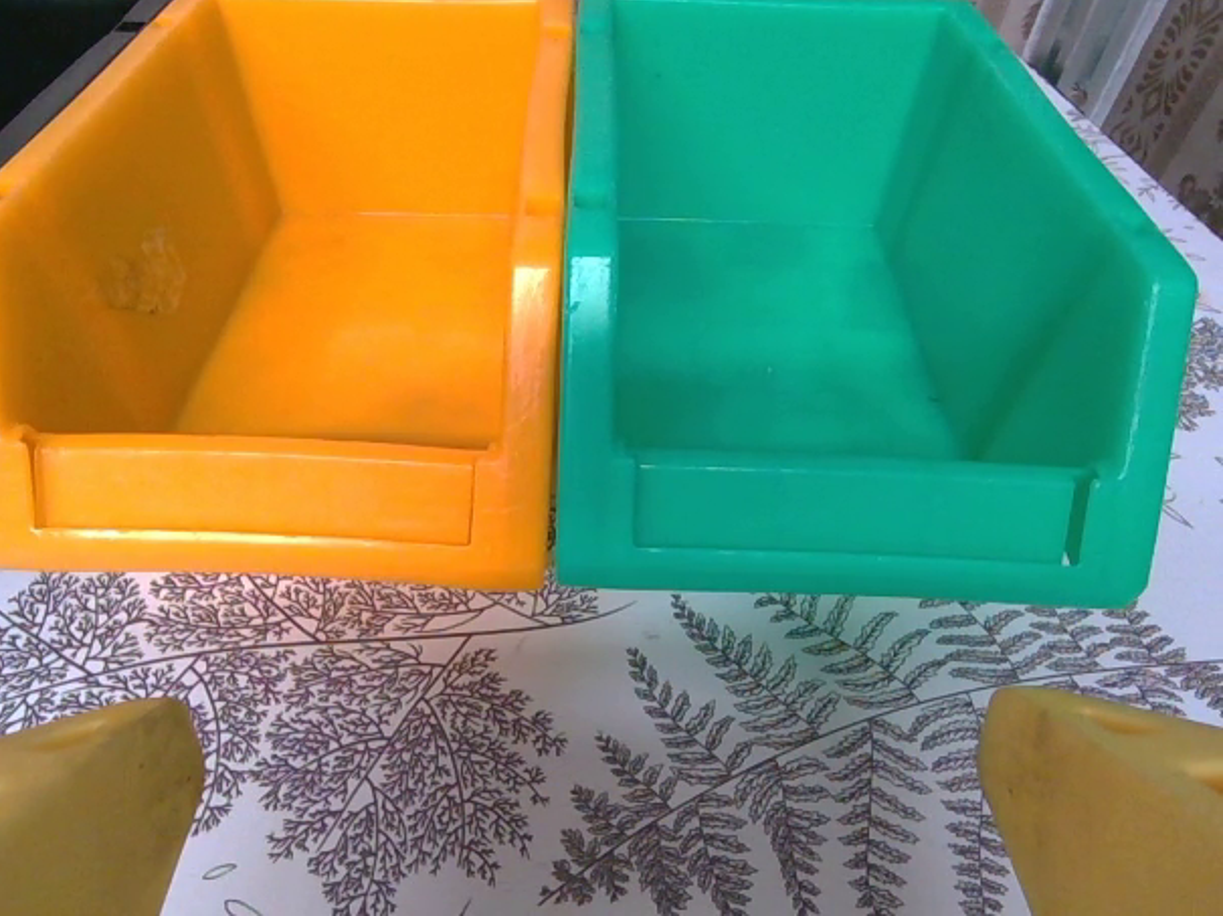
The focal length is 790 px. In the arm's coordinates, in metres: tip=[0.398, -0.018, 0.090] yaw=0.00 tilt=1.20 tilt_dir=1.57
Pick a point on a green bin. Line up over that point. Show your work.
Green bin: at (880, 324)
Spot straight below the gripper: (590, 895)
Error right in the image ≈ 0.097 m
Error up in the image ≈ 0.162 m
Image right, in the arm's axes = (cos(yaw), sin(yaw)) = (cos(0.00), sin(0.00)) = (1.000, 0.000)
Image up, in the arm's axes = (-sin(yaw), cos(yaw)) = (0.000, 1.000)
Move = error right * image right + error up * image up = 0.097 * (1.000, 0.000) + 0.162 * (0.000, 1.000) = (0.097, 0.162) m
Target = tip + move = (0.398, -0.018) + (0.097, 0.162) = (0.495, 0.144) m
Length of the move = sqrt(0.097^2 + 0.162^2) = 0.189 m
Lined up already (within 0.02 m)? 0.189 >= 0.02, so no
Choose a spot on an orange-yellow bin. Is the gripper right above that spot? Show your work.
Orange-yellow bin: at (249, 300)
Spot straight below the gripper: (590, 895)
Error right in the image ≈ -0.111 m
Error up in the image ≈ 0.174 m
Image right, in the arm's axes = (cos(yaw), sin(yaw)) = (cos(0.00), sin(0.00)) = (1.000, 0.000)
Image up, in the arm's axes = (-sin(yaw), cos(yaw)) = (0.000, 1.000)
Move = error right * image right + error up * image up = -0.111 * (1.000, 0.000) + 0.174 * (0.000, 1.000) = (-0.111, 0.174) m
Target = tip + move = (0.398, -0.018) + (-0.111, 0.174) = (0.287, 0.156) m
Length of the move = sqrt((-0.111)^2 + 0.174^2) = 0.206 m
Lined up (within 0.02 m)? 0.206 >= 0.02, so no
